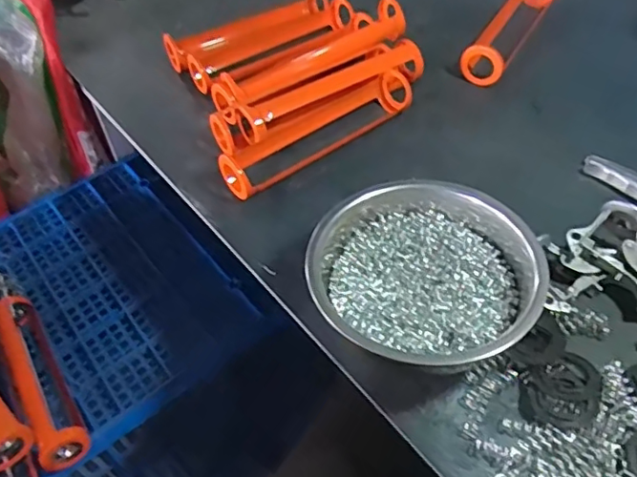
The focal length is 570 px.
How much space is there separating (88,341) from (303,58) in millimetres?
474

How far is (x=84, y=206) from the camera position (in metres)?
0.932

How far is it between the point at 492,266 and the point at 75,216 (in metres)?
0.695

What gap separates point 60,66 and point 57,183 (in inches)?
9.43

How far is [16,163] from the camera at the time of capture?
39.43 inches

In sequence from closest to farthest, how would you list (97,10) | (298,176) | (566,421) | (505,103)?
1. (566,421)
2. (298,176)
3. (505,103)
4. (97,10)

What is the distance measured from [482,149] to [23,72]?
26.99 inches

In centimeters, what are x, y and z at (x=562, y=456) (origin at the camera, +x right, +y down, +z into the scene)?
(17.6, 15.8, 41.4)

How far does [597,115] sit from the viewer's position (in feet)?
2.217

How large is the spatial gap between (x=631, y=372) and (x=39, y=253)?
79.9 centimetres

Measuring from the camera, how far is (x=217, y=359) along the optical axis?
2.312 ft

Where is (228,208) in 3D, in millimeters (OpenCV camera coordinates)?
(-98, -33, 618)

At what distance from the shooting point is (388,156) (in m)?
0.669

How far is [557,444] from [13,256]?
0.798 metres

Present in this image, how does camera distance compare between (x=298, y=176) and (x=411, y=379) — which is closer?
(x=411, y=379)

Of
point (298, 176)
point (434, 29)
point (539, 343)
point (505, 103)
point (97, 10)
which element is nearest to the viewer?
point (539, 343)

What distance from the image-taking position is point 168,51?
0.784 meters

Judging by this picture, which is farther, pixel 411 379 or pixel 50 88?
pixel 50 88

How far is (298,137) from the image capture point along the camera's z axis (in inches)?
26.77

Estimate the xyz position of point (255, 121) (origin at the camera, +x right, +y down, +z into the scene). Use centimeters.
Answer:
(-7.2, -13.4, 65.1)

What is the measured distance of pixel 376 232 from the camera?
0.523 meters

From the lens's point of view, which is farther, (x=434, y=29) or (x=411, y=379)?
(x=434, y=29)

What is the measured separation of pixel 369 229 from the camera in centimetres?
52.5
